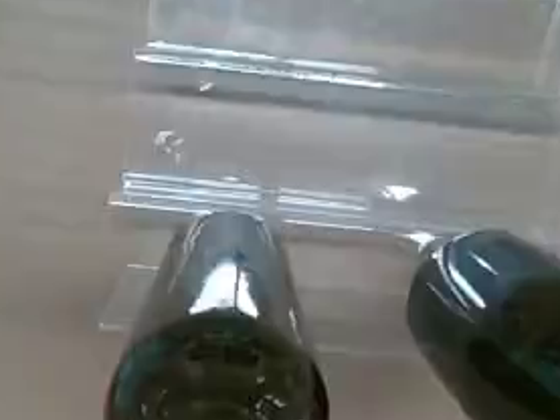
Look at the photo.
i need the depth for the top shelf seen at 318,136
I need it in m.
0.582 m.
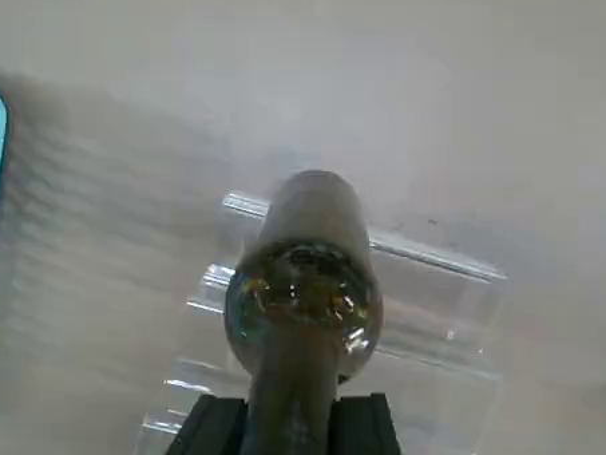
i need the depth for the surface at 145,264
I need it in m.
0.517 m.
